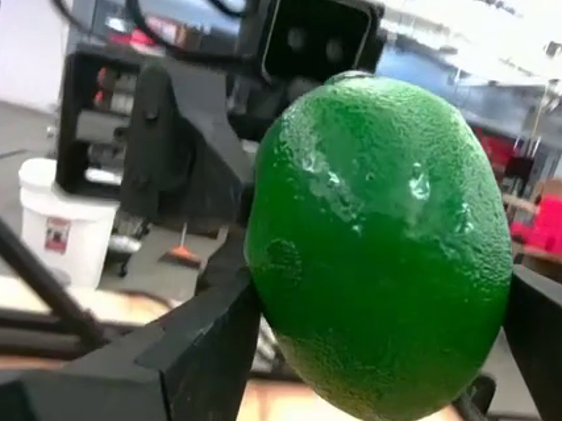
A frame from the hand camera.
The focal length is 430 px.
### Give your best guess for how wide the green round fruit is. (in cm)
From the image, the width of the green round fruit is estimated at 5.5 centimeters.

